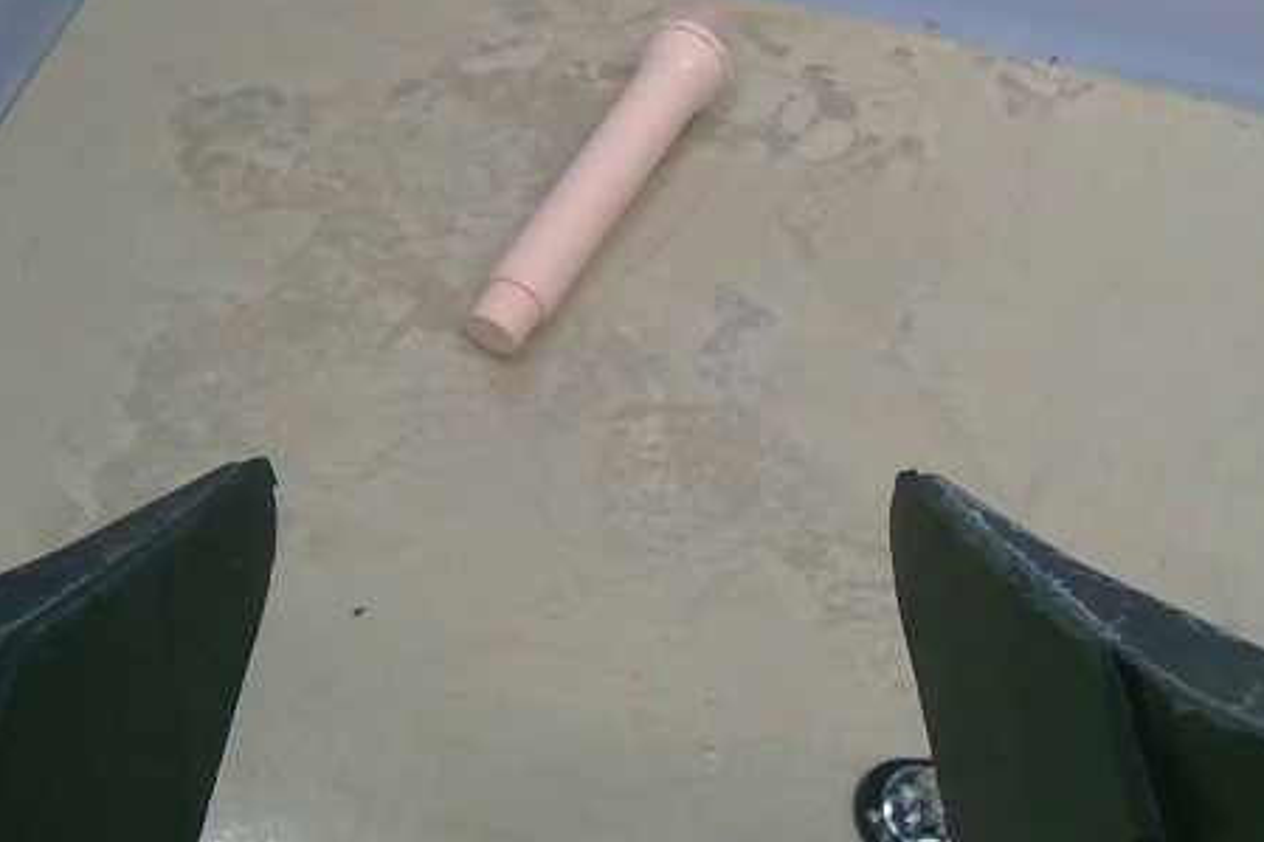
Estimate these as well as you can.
Query: Before I pick it up, is the pink cylinder wider than 8cm? Format: JSON
Result: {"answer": false}
Query: distance camera the pink cylinder
Answer in cm. Format: JSON
Result: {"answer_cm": 50}
